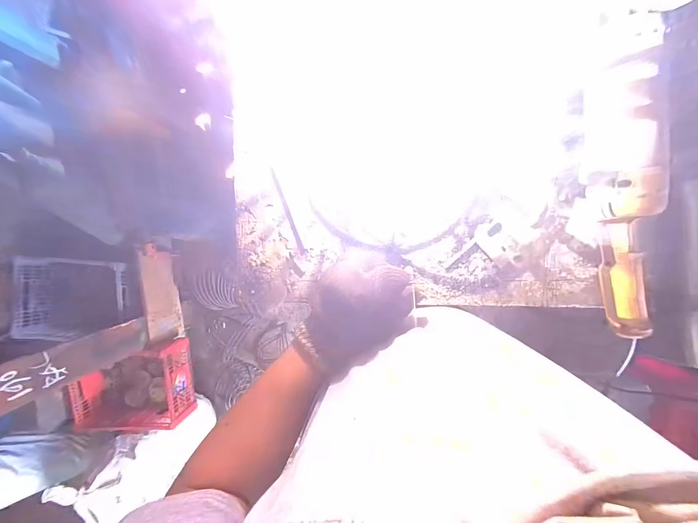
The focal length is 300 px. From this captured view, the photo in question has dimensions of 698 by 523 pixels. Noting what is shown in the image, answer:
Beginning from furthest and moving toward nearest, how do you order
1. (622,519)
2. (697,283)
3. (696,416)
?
1. (696,416)
2. (697,283)
3. (622,519)

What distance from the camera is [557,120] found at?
0.34 m

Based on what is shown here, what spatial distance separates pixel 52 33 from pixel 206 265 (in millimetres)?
843

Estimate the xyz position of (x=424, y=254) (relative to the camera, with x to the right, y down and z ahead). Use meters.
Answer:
(0.096, -0.009, 0.374)

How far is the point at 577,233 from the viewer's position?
0.36 meters

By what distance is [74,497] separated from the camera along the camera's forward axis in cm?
96.9

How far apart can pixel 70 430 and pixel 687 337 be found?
1.88 metres

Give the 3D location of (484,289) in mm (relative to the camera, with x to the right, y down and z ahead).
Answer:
(169, 36, 369)

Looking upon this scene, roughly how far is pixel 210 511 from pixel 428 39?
52.6 cm

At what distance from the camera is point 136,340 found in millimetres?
1085

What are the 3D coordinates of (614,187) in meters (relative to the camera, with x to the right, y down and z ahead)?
(0.269, -0.075, 0.301)

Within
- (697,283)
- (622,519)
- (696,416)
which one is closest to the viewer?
(622,519)

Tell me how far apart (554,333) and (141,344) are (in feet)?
5.60

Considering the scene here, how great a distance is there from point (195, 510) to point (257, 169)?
1.151 ft

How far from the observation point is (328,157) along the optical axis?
0.37 meters

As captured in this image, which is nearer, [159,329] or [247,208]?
[247,208]

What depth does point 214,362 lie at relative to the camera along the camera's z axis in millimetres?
1329

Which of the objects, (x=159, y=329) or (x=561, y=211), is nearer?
(x=561, y=211)

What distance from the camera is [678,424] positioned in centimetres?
103.4

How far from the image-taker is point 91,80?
0.86 meters

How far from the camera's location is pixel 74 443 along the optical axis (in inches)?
50.91

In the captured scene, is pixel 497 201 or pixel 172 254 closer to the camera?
pixel 497 201

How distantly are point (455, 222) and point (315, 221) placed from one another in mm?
176
